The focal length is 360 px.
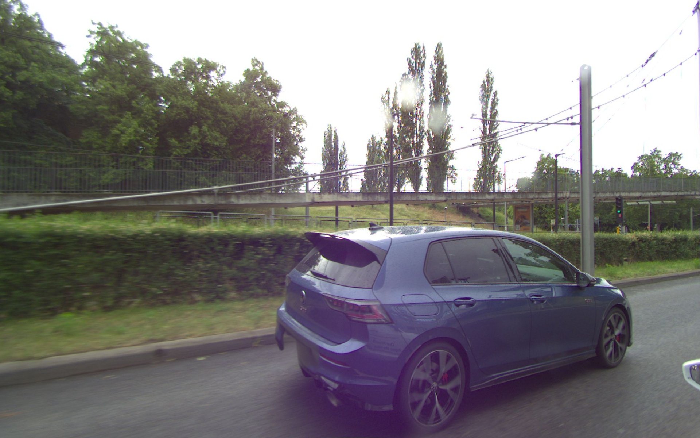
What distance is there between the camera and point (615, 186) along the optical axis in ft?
94.2

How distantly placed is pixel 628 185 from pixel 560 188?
1055cm

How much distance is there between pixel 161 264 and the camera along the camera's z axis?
5.74 meters

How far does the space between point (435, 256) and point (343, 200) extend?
574 inches

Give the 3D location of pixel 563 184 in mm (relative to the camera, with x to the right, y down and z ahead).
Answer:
(14462, -2473, 24615)

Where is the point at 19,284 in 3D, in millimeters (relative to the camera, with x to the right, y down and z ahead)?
(-4454, 799, 4795)

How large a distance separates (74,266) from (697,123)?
60.8 metres

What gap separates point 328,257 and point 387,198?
15325mm

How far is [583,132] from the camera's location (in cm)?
976

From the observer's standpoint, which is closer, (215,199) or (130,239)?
(130,239)

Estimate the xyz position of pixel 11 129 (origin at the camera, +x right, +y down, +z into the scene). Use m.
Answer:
(-25.89, -6.72, 27.27)

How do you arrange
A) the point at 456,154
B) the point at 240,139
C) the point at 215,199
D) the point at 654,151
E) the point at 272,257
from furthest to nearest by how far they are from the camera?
the point at 654,151 → the point at 456,154 → the point at 240,139 → the point at 215,199 → the point at 272,257

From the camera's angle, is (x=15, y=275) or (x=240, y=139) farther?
(x=240, y=139)

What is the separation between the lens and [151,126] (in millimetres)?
30943

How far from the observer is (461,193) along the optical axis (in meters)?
19.3

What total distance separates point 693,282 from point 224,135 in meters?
34.4

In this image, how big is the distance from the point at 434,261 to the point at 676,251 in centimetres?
2090

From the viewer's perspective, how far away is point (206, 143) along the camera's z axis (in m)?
32.5

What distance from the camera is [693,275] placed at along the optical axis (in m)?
10.8

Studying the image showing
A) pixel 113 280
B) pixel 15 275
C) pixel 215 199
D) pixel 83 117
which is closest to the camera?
pixel 15 275

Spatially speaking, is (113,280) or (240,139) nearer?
(113,280)

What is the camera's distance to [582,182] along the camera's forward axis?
9836 mm

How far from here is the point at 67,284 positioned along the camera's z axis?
16.9 ft
